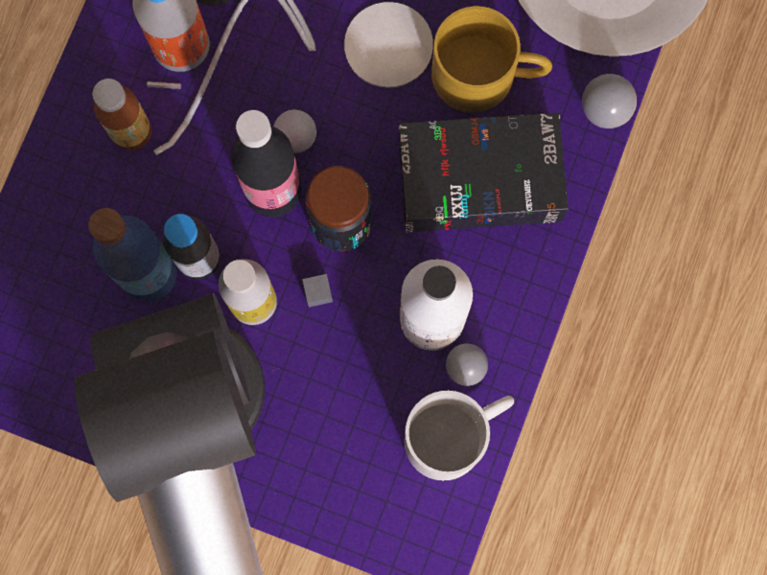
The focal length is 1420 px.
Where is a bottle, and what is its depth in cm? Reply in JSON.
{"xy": [121, 115], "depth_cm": 141.4}
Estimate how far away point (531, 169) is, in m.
1.448
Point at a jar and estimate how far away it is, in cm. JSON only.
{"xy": [339, 208], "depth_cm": 137.9}
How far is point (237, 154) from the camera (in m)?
1.347
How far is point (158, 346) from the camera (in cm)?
119.3
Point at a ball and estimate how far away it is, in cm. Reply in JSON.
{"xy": [297, 129], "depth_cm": 147.1}
